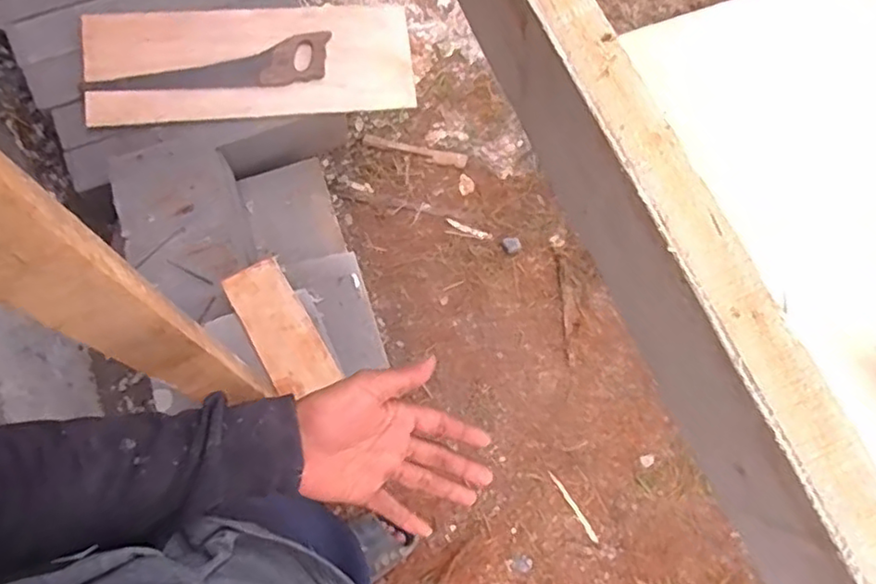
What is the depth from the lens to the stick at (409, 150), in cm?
156.7
